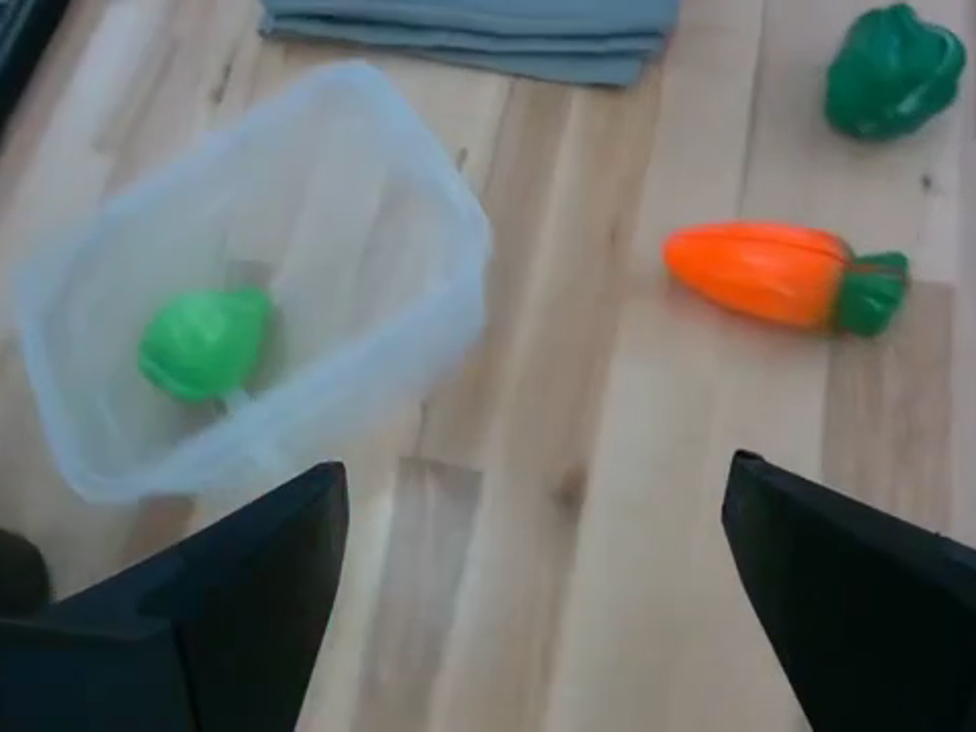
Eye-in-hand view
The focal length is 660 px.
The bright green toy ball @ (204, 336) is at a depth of 0.281 m.
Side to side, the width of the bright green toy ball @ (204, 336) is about 0.047 m.
